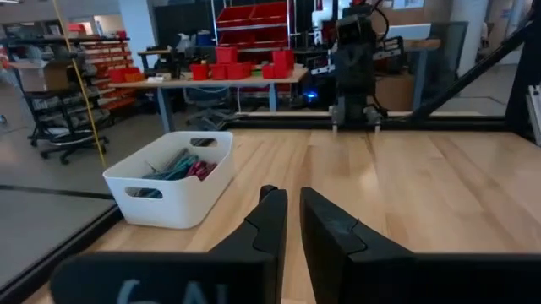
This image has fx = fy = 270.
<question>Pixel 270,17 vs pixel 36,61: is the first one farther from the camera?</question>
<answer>Yep.</answer>
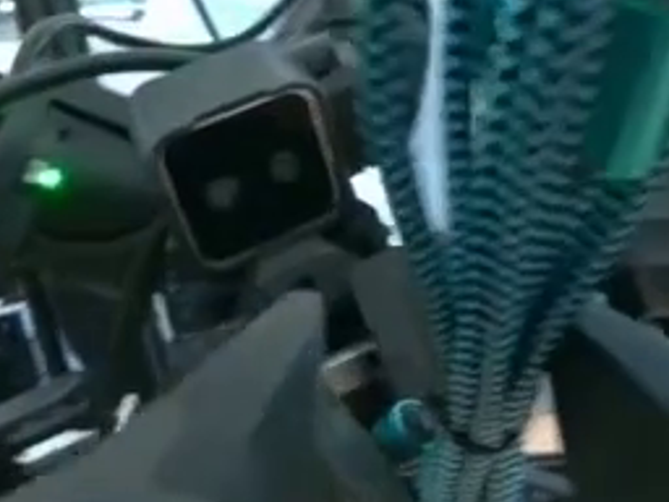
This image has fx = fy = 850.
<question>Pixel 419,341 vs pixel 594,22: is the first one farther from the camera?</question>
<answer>Yep.</answer>
